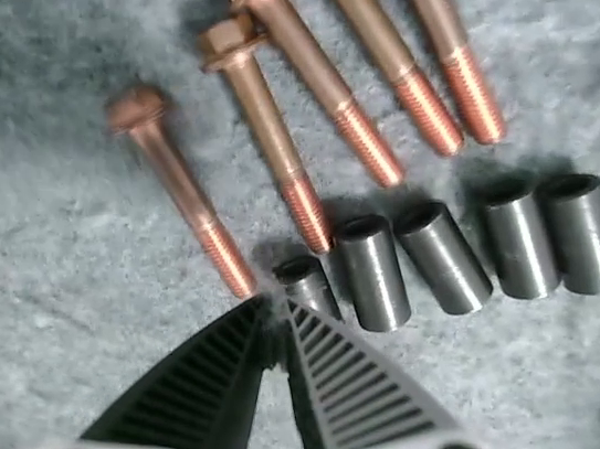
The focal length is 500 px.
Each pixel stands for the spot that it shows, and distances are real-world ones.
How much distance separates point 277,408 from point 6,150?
13.0 centimetres

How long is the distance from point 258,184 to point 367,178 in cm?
3.5

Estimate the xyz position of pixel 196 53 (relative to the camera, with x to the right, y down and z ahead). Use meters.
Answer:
(-0.030, -0.050, 0.145)

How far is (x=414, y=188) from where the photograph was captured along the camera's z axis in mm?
159

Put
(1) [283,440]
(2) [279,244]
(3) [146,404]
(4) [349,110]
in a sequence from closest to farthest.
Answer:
(3) [146,404], (4) [349,110], (2) [279,244], (1) [283,440]

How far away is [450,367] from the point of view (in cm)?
18.3

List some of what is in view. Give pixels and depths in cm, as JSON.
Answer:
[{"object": "end sleeve", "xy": [306, 285], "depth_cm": 15.5}, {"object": "outermost bolt", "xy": [180, 193], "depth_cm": 15.3}]

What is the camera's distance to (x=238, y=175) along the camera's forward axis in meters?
0.16

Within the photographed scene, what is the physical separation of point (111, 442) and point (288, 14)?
0.11 m

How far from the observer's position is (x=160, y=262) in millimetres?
169

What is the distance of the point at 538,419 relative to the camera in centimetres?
19.0

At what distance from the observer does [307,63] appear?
0.14 m

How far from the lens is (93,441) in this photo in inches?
3.11

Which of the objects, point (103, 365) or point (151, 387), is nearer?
point (151, 387)

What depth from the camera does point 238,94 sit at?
0.464 feet

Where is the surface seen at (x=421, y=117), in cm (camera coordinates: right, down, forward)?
(3.5, -3.1, 14.5)

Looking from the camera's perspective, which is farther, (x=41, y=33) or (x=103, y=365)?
(x=103, y=365)

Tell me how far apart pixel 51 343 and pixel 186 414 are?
0.384 ft
